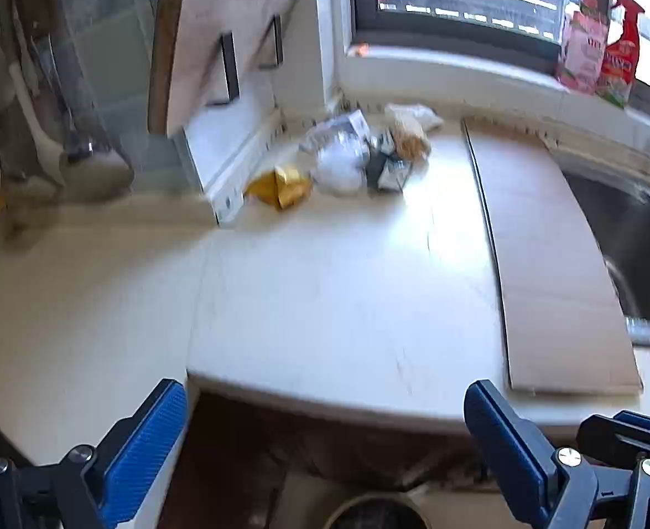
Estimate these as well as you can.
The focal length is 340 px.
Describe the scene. A pale kitchen counter runs beneath a window, with a small pile of crumpled wrappers and plastic in the corner. A flat brown board lies beside a sink on the right, and utensils hang on the left. Two blue and black grippers reach in from the bottom.
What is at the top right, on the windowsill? There is a red spray bottle next to a pink package.
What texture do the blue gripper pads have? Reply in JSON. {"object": "blue gripper pads", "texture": "ridged"}
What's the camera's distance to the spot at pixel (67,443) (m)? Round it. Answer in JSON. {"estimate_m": 0.22}
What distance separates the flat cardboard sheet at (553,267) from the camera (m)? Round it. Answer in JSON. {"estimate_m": 0.31}
